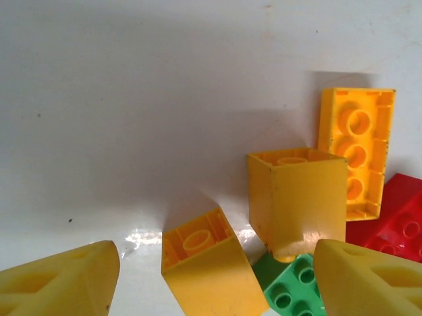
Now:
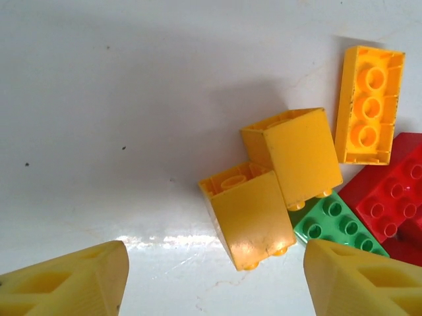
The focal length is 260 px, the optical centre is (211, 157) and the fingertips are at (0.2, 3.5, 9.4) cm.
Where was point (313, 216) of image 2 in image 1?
[283, 281]
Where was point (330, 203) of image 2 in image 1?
[301, 269]
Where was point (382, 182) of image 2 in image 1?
[369, 242]
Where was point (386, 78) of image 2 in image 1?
[374, 117]
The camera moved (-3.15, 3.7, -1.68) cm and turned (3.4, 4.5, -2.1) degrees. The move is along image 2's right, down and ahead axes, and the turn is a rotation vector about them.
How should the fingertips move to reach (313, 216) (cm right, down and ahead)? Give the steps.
Same point in image 1: (283, 281)
Lens distortion: small
Without the rotation = (283, 281) rotated by (-3.4, -4.5, 2.1) degrees = (258, 300)
Shift in y = 300 - 216 = 84 px
Pixels from centre = 300 - 157 = 143 px
Depth = (focal length · move down - pixels from centre · move ahead) / shift = (260 · 3.7 - 143 · (-1.68)) / 84 = (962 - (-240.24)) / 84 = 1202.24 / 84 = 14.3 cm
Right of the camera = (x - centre x) · depth / focal length = (313 - 211) · 14.3 / 260 = 5.6 cm
Down from the camera = (y - centre y) · depth / focal length = (216 - 157) · 14.3 / 260 = 3.2 cm
From the fingertips = (right, down, depth) - fingertips = (5.6, 3.2, 14.3) - (0.2, 3.5, 9.4) = (5.4, -0.3, 4.9) cm
Between the fingers? no
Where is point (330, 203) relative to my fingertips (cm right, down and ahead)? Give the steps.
Same point in image 1: (301, 269)
Lens distortion: small
Without the rotation = (301, 269) rotated by (-3.4, -4.5, 2.1) degrees = (276, 288)
Shift in y = 288 - 203 = 85 px
Pixels from centre = 288 - 157 = 131 px
Depth = (focal length · move down - pixels from centre · move ahead) / shift = (260 · 3.7 - 131 · (-1.68)) / 85 = (962 - (-220.08)) / 85 = 1182.08 / 85 = 13.9 cm
Right of the camera = (x - centre x) · depth / focal length = (330 - 211) · 13.9 / 260 = 6.4 cm
Down from the camera = (y - centre y) · depth / focal length = (203 - 157) · 13.9 / 260 = 2.5 cm
From the fingertips = (right, down, depth) - fingertips = (6.4, 2.5, 13.9) - (0.2, 3.5, 9.4) = (6.2, -1.0, 4.5) cm
Between the fingers? no
